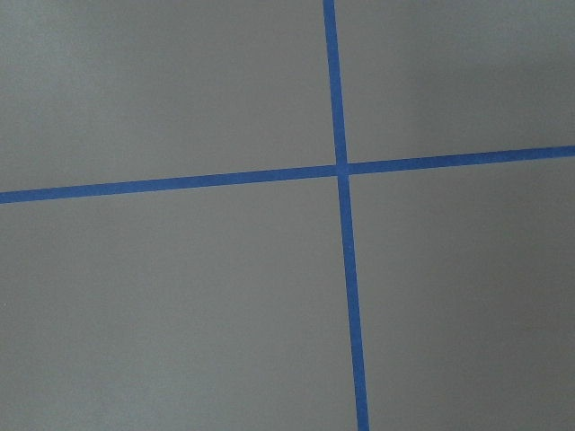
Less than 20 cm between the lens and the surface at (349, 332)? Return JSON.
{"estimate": false}
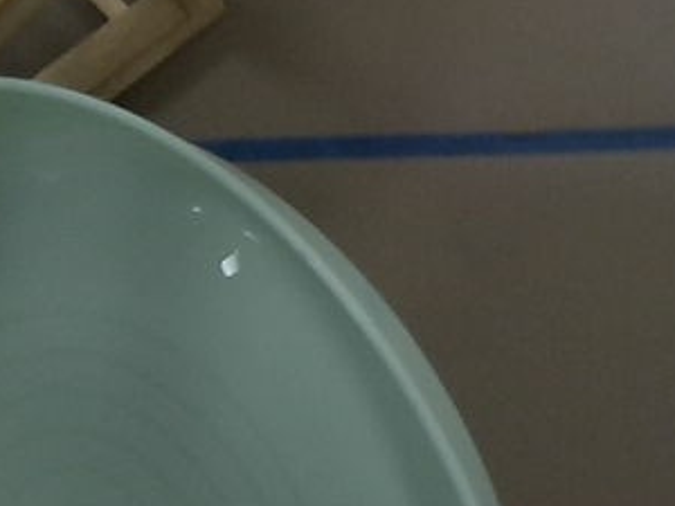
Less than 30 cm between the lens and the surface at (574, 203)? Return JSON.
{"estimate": false}
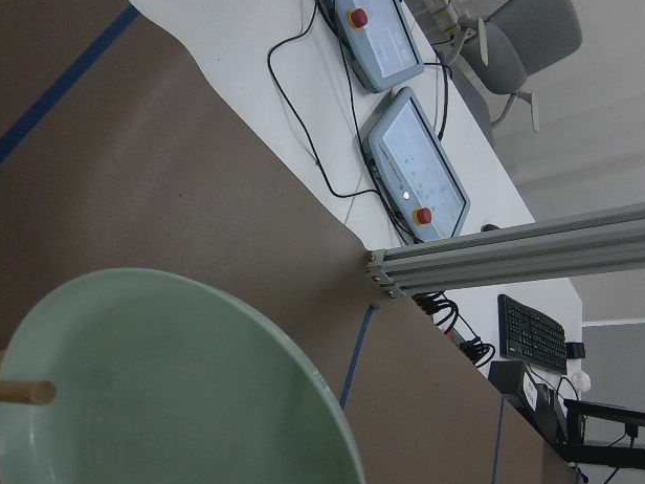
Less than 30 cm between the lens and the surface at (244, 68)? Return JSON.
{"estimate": false}
